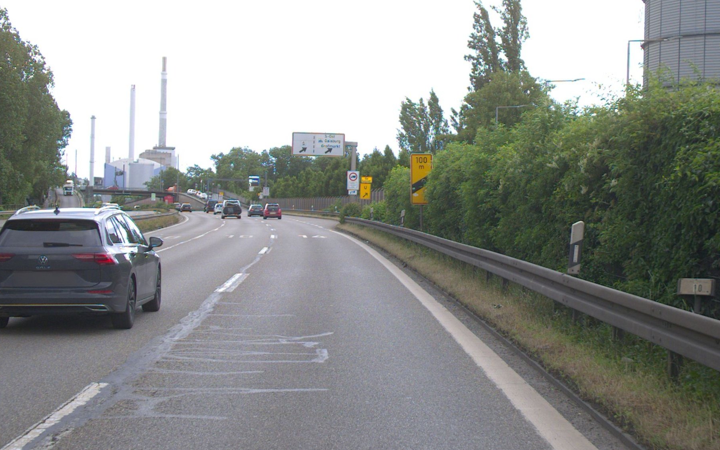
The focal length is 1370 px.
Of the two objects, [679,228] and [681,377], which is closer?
[681,377]

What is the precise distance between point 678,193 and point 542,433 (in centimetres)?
441

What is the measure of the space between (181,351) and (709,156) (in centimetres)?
576

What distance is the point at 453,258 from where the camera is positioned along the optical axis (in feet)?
96.6

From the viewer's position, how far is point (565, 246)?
18.9 meters

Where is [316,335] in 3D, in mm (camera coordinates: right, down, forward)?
(-508, 1280, 15942)

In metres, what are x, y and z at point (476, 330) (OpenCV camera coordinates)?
(1.43, 1.28, 16.77)

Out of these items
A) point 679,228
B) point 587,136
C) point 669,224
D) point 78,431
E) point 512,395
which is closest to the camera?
point 78,431

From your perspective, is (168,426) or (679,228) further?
(679,228)

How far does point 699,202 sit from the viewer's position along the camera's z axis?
12.2 metres

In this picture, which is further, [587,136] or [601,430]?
[587,136]

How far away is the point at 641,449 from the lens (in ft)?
27.5

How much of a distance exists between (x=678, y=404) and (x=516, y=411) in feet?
5.09

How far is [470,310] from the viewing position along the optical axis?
1956 centimetres

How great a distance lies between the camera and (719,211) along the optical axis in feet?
37.8

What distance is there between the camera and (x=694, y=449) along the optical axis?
25.1 ft

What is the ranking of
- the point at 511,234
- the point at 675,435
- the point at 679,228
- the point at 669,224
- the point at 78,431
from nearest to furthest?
1. the point at 675,435
2. the point at 78,431
3. the point at 679,228
4. the point at 669,224
5. the point at 511,234

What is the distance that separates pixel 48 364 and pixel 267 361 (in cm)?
209

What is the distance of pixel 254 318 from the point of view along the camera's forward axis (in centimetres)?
1847

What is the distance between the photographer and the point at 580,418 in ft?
32.1

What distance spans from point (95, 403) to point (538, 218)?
38.1 ft

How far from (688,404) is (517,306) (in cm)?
842

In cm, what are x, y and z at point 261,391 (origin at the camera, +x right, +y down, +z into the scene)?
(-80, 134, 1110)
